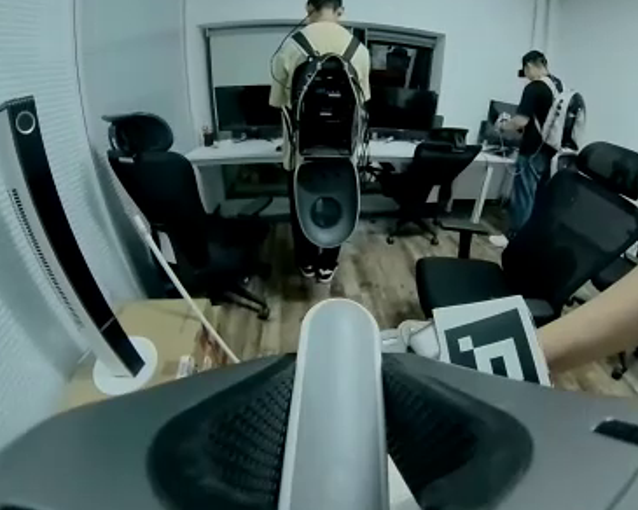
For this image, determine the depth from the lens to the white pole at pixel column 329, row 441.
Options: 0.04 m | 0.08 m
0.08 m
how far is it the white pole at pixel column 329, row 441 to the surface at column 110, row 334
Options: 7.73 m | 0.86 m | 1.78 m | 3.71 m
0.86 m
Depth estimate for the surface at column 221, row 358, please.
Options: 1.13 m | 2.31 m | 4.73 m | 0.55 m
1.13 m
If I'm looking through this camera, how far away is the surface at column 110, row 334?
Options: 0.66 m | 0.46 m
0.66 m
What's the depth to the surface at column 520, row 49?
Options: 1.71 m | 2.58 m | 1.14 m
1.71 m
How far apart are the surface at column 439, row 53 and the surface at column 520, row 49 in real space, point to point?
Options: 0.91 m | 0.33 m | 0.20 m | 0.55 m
0.91 m
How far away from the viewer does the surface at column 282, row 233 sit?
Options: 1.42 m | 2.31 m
2.31 m
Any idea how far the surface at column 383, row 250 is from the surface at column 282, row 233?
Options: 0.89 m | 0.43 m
0.89 m
